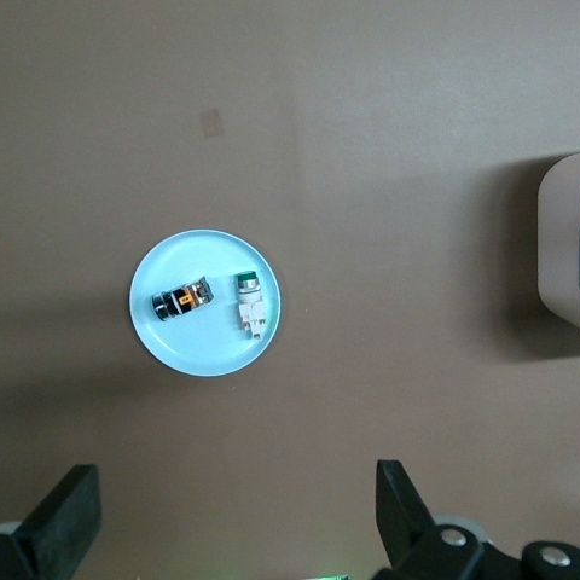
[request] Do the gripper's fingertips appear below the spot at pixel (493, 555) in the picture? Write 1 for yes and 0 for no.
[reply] 0.
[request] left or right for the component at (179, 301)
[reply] That's left.
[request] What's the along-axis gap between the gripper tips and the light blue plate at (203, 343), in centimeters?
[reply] That'd be 43.3 centimeters.
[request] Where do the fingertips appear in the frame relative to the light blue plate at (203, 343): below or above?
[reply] In the frame, the fingertips are below the light blue plate at (203, 343).
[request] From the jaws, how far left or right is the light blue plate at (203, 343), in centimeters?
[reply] It's 7.7 centimeters left.
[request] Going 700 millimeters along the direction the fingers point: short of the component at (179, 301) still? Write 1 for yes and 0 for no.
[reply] 0
